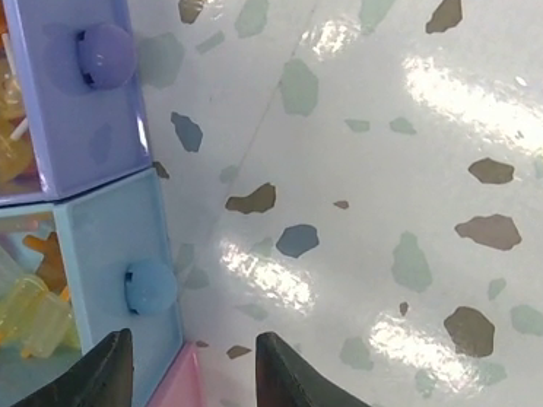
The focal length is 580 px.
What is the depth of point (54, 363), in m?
0.231
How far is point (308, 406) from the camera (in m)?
0.093
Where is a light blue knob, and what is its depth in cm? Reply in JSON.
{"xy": [151, 286], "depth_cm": 18.8}
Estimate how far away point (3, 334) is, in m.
0.240
